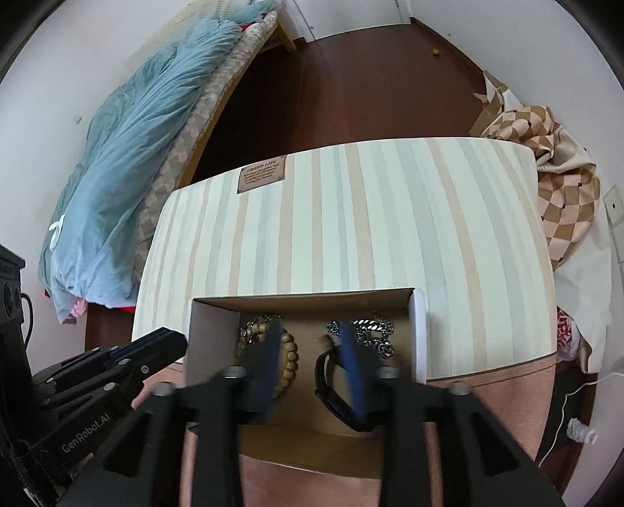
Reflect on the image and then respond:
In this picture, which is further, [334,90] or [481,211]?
[334,90]

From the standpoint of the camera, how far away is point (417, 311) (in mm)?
122

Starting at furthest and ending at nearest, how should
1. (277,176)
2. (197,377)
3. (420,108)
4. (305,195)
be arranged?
1. (420,108)
2. (277,176)
3. (305,195)
4. (197,377)

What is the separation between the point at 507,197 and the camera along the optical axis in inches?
6.98

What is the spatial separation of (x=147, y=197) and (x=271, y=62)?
1853mm

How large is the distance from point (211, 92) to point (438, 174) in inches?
29.14

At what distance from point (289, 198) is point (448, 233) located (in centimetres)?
17.8

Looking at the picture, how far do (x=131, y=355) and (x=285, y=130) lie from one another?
1155 mm

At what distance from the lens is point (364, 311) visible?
7.60 inches

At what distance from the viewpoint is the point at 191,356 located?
177 mm

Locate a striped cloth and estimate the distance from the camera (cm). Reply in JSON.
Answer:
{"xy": [351, 218], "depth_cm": 23.7}

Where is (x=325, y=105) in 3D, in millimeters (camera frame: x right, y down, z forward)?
(74, -787, 994)

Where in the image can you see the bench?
(513, 399)

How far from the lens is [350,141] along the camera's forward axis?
861 millimetres

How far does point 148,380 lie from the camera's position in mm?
278

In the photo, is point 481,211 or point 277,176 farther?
point 277,176

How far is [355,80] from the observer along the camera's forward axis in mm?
993

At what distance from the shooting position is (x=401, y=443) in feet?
0.156

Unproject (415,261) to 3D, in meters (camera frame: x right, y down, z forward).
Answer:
(0.093, -0.003, 0.200)
